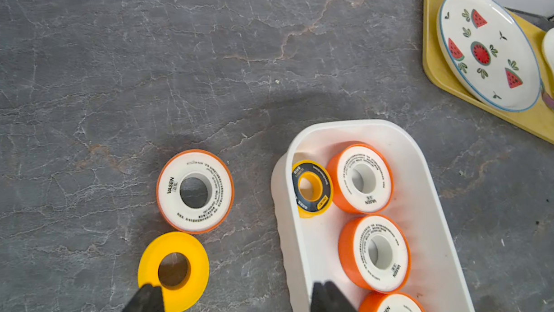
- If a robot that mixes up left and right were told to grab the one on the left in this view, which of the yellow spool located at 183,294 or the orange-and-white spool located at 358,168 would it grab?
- the orange-and-white spool
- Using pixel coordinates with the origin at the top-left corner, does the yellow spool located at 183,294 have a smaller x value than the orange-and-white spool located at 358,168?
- yes
